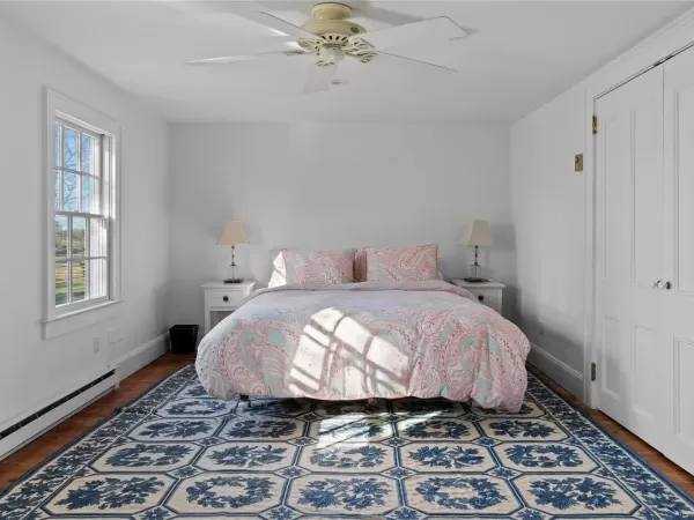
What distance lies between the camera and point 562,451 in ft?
9.27

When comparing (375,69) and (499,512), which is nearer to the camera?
(499,512)

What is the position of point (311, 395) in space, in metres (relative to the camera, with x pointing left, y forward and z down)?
(0.21, 3.32, 0.82)

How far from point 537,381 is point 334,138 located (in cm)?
301

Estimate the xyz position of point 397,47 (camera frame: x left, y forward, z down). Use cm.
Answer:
(-28, 299, -116)

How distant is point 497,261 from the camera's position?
5497 mm

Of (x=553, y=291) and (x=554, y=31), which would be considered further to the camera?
(x=553, y=291)

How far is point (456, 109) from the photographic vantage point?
15.9 ft

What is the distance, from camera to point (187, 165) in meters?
5.59

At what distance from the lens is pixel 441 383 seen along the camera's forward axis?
3.26 meters

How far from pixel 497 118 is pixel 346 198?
1.67 m

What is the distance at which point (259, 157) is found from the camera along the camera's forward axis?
18.3 ft

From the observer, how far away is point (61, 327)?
3425mm

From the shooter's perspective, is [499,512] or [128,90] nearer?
[499,512]

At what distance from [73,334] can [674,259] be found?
3557 millimetres

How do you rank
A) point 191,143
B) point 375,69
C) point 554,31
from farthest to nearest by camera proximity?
1. point 191,143
2. point 375,69
3. point 554,31

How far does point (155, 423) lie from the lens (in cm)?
337

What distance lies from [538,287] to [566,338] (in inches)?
30.4

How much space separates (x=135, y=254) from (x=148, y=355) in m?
0.93

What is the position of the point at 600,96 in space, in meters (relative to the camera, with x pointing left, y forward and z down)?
(-1.65, 3.51, -1.07)

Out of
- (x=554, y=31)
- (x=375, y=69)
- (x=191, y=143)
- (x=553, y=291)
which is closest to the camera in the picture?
(x=554, y=31)

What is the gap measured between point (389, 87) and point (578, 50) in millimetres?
1408

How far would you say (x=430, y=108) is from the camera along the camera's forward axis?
4.81 meters
